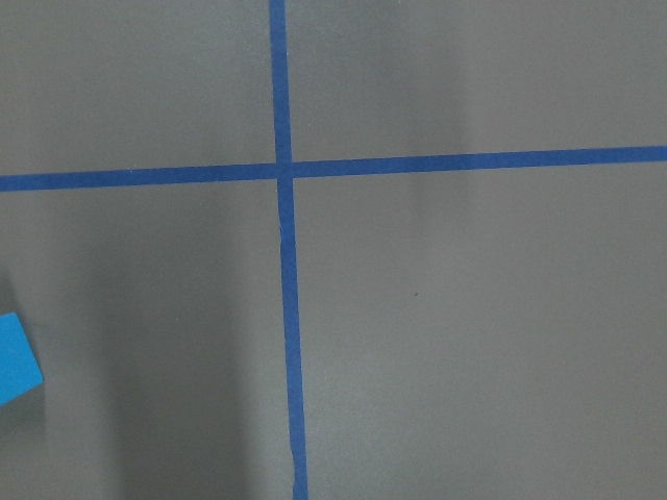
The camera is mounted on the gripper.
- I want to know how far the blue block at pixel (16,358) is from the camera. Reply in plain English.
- Close to 11.6 in.
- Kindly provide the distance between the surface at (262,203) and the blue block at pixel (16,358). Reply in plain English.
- Estimated: 7.0 in.
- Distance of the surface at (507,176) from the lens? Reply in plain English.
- The camera is 12.5 in from the surface at (507,176).
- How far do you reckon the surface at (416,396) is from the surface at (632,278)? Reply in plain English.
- 6.5 in
